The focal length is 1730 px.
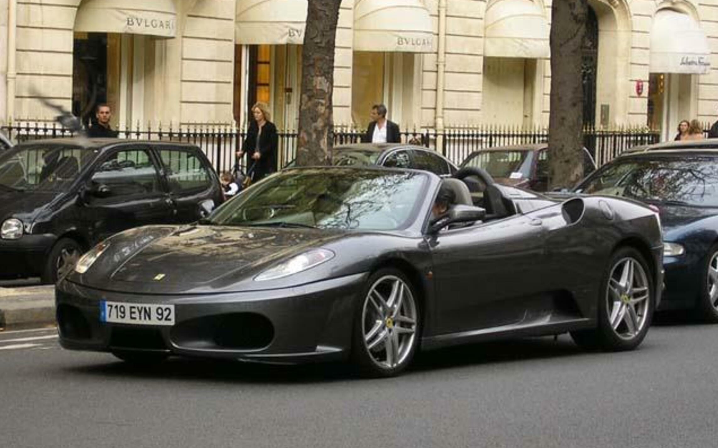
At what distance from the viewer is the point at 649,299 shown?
12378 mm

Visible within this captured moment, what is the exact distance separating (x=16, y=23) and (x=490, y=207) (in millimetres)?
17694

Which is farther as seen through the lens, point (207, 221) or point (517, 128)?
point (517, 128)

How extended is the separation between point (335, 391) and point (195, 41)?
70.9ft

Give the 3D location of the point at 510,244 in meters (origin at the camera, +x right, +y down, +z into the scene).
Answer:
(0.96, 0.13, 11.02)

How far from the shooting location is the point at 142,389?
30.9 feet

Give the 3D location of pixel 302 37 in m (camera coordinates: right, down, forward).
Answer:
(-1.02, -3.38, 31.40)

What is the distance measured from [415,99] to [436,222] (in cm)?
2507

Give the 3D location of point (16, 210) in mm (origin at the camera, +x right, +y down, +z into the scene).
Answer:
(-3213, -131, 16235)

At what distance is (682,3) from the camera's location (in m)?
42.5

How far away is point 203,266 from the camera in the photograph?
9671 millimetres

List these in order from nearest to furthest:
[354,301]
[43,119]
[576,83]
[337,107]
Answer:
[354,301] → [576,83] → [43,119] → [337,107]

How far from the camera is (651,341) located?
12971 mm

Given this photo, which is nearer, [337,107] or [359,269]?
[359,269]

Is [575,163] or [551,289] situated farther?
[575,163]

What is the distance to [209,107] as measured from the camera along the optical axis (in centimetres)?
3094

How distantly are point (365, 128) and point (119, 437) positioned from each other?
26.7 m

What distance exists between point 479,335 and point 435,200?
2.90 ft

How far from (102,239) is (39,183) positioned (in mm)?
908

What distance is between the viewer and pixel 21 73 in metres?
27.7

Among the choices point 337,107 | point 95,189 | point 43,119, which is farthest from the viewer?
point 337,107

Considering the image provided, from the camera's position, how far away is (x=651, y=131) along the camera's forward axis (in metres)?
40.0

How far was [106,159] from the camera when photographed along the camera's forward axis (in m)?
17.1
